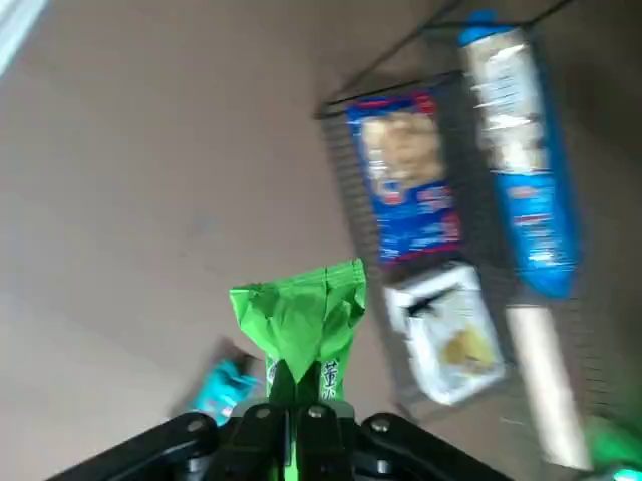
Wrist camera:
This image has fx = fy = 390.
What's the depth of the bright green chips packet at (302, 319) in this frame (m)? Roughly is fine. Approx. 0.15 m.
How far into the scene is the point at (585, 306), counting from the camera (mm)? Approx. 544 mm.
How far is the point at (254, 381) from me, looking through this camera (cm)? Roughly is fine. Approx. 47 cm.
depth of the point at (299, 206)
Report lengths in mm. Approx. 473 mm.
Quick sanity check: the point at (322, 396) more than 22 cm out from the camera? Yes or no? No.
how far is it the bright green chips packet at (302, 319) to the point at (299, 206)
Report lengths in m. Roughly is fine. Approx. 0.34 m.
